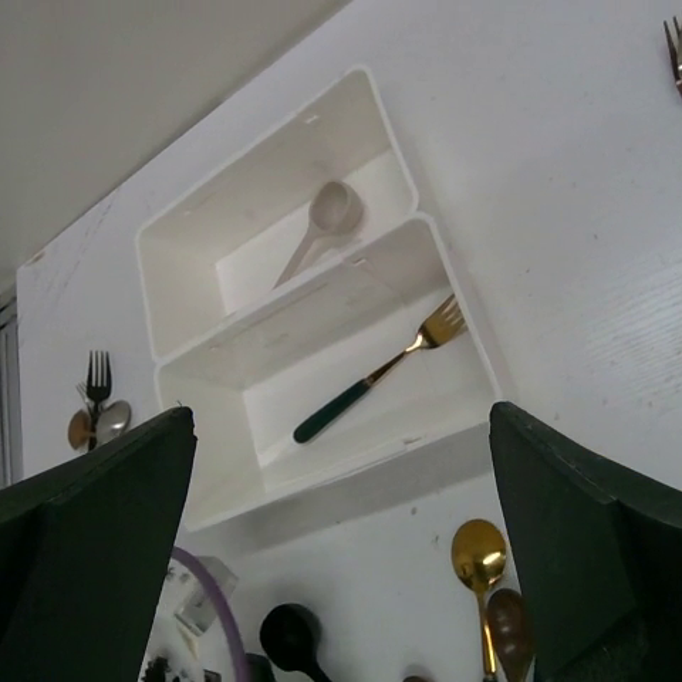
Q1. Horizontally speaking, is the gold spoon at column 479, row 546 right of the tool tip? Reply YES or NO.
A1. YES

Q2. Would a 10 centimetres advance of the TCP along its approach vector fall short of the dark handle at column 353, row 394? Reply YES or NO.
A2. YES

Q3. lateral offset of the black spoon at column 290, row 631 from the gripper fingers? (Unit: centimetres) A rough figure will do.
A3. left: 5

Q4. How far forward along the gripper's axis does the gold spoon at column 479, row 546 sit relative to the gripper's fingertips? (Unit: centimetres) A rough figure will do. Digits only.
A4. 6

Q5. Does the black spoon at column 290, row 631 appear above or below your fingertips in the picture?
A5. below

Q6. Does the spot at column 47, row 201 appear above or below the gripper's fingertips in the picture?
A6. above

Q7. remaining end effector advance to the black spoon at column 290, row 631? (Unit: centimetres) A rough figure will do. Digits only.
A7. 3

